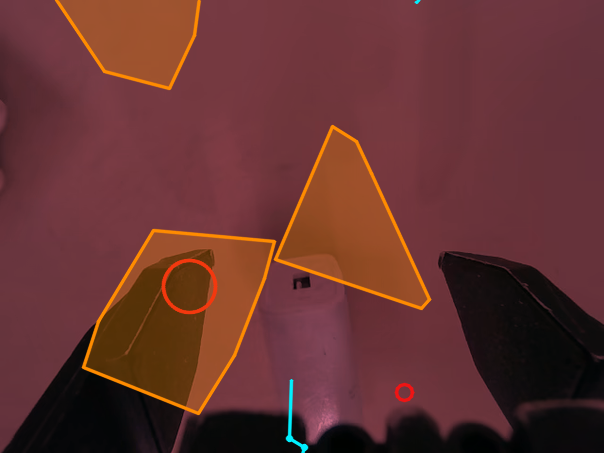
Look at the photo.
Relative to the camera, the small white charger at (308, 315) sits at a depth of 9.2 cm.
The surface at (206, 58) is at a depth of 10.5 cm.
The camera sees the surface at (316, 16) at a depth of 10.2 cm.
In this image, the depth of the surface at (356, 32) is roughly 10.3 cm.
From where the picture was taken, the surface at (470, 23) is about 10.4 cm away.
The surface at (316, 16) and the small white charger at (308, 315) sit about 8.0 cm from each other.
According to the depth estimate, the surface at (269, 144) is 11.2 cm from the camera.
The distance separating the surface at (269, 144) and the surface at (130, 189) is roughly 4.5 cm.
